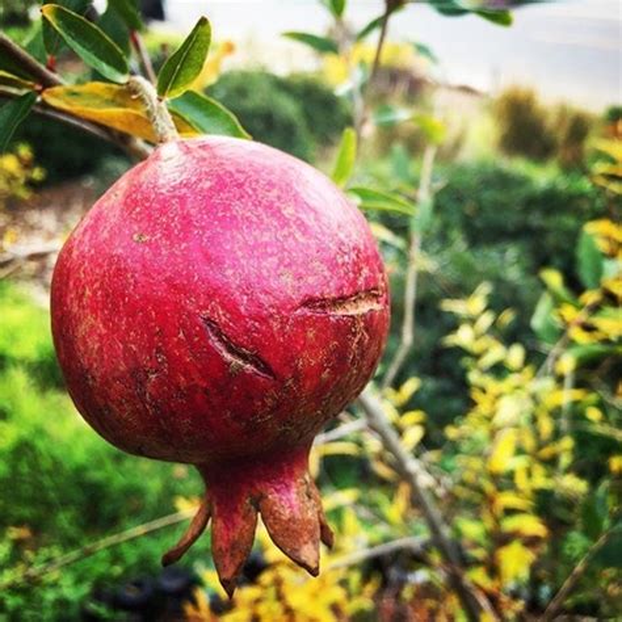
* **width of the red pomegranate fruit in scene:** 6.9 cm
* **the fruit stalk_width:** 0.5 cm
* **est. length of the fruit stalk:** 1.7 cm
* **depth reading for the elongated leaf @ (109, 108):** 29.1 cm
